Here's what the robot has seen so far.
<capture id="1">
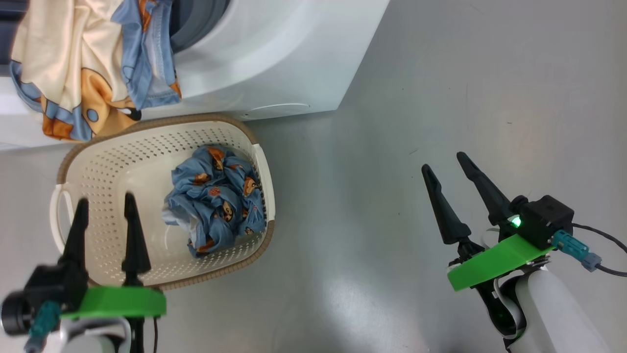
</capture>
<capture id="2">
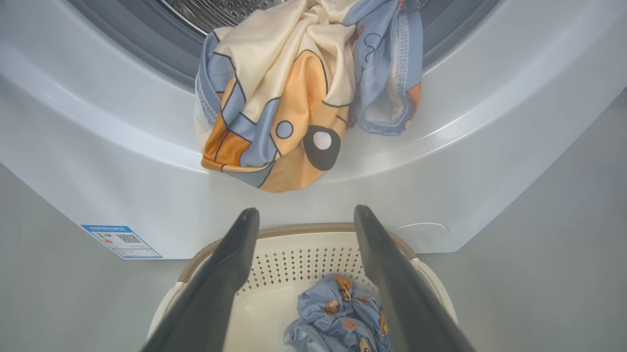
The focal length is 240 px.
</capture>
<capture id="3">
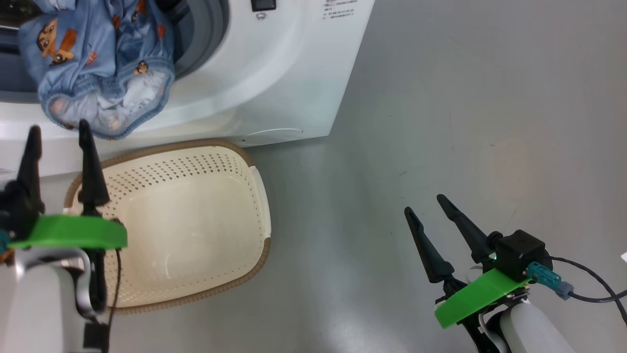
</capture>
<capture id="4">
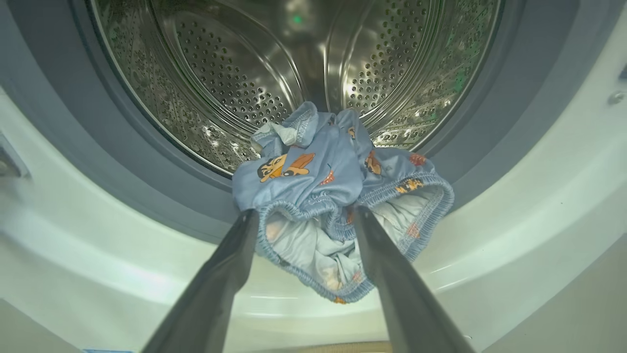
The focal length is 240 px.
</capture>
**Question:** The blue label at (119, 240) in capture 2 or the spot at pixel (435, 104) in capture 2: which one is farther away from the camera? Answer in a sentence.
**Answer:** That's the blue label at (119, 240) in capture 2.

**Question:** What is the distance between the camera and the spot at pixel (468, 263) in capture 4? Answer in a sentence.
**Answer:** The camera is 21.2cm from the spot at pixel (468, 263) in capture 4.

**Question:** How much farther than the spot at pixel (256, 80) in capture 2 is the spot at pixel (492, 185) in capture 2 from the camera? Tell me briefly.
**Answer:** 12.1cm, approximately.

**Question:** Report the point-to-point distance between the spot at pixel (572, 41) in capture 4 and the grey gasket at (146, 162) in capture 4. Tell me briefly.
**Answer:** Approximately 28.7cm.

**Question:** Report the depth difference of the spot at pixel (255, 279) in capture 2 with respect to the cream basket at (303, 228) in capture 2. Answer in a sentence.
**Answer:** The spot at pixel (255, 279) in capture 2 is 5.8cm farther back.

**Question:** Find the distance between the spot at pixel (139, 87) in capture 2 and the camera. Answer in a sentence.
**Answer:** I'd estimate 19.4cm.

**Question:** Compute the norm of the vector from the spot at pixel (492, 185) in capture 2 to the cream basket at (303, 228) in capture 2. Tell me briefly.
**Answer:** ~23.6cm

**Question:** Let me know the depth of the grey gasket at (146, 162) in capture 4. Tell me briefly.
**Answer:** 20.0cm.

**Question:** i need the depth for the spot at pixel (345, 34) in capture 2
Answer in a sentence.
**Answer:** The spot at pixel (345, 34) in capture 2 sits about 16.8cm away.

